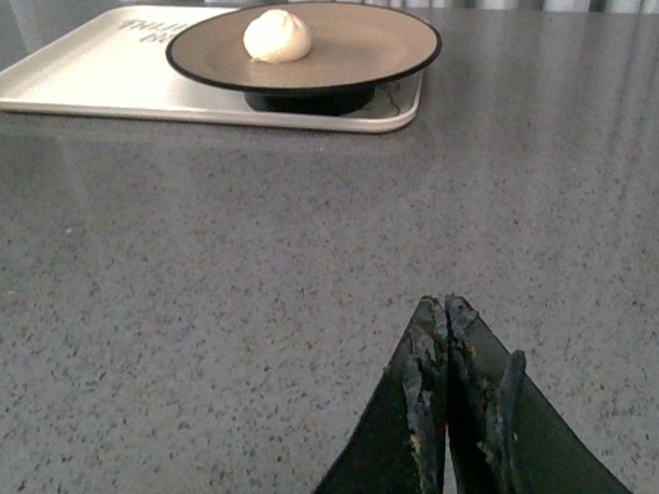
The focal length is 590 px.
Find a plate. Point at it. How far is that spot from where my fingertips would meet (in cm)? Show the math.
Where the fingertips would meet: pixel (426, 311), depth ≈ 10.0 cm
Plate: pixel (366, 46), depth ≈ 54.4 cm
Forward = object depth − fingertip depth = 54.4 − 10.0 = 44.4 cm
Right of the fingertips ≈ -2.1 cm
Down from the fingertips ≈ -14.6 cm
Total distance = √(forward² + right² + down²) = √(44.4² + (-2.1)² + (-14.6)²) = 46.8 cm
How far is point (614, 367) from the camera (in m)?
0.262
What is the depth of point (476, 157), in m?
0.425
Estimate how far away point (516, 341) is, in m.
0.276
